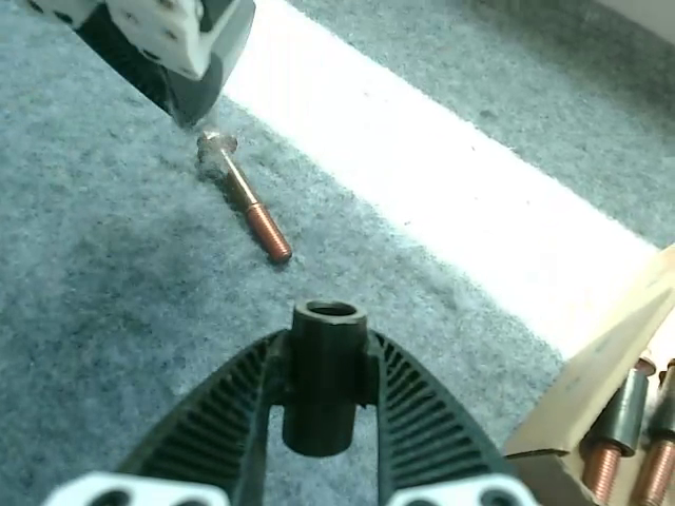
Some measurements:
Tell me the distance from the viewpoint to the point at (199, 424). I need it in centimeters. roughly 9 centimeters
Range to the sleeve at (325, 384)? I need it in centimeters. roughly 12 centimeters
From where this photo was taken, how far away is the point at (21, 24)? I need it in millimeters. roughly 264 millimeters
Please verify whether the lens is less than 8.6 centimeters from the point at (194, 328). no
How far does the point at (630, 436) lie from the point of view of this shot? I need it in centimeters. roughly 19 centimeters
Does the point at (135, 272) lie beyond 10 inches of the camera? no
